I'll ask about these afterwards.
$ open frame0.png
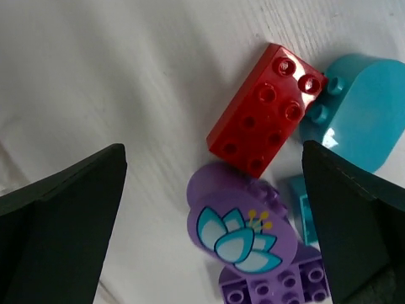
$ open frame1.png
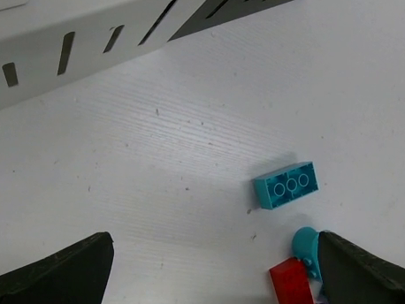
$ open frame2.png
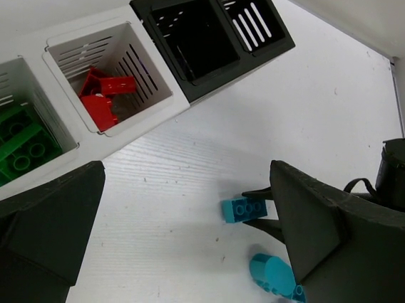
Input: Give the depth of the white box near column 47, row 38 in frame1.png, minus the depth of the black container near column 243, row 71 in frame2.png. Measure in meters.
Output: -0.137 m
